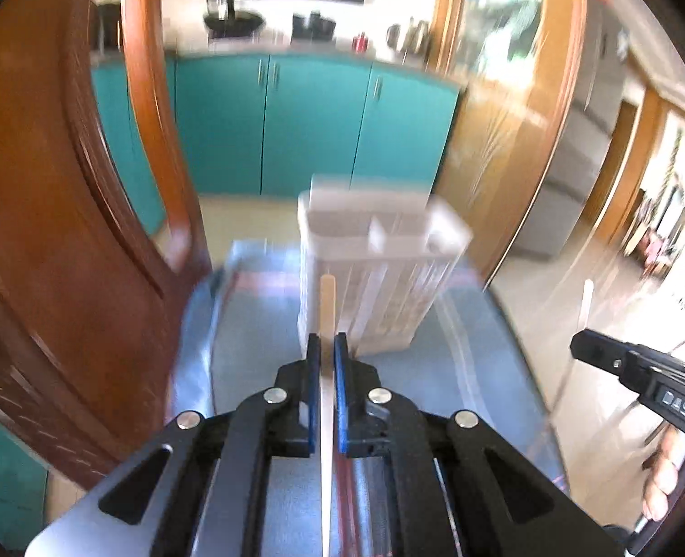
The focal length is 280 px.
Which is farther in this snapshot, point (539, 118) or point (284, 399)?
point (539, 118)

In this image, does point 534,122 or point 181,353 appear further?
point 534,122

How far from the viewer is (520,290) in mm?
1237

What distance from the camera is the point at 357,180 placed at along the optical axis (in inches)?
50.36

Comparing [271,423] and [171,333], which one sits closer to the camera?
[271,423]

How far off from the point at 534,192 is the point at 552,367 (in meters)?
0.758

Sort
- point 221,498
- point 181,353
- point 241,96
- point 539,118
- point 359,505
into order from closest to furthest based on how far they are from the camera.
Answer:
point 221,498 < point 359,505 < point 181,353 < point 539,118 < point 241,96

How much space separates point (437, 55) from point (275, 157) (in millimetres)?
1131

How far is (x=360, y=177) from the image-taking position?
4.151ft

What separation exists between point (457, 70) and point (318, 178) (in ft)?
3.054

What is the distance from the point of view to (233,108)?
3.143 ft

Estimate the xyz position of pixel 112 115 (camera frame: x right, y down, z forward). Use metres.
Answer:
(-0.669, -0.482, 0.502)

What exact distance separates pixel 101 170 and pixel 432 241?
11.63 inches

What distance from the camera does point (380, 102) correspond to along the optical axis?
3.336 feet

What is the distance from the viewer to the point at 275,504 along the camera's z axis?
0.181 m

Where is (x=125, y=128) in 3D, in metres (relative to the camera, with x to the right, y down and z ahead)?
(-0.686, -0.479, 0.589)

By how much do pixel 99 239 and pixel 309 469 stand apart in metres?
0.251

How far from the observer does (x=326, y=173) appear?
1.236 metres

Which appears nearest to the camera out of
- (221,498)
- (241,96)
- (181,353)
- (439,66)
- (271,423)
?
(221,498)

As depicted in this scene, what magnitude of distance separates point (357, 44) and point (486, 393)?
1.624 metres

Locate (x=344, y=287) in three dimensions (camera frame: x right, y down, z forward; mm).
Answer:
(2, 8, 238)

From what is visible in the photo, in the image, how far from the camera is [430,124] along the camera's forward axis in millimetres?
1097

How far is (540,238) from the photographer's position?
1.370 metres
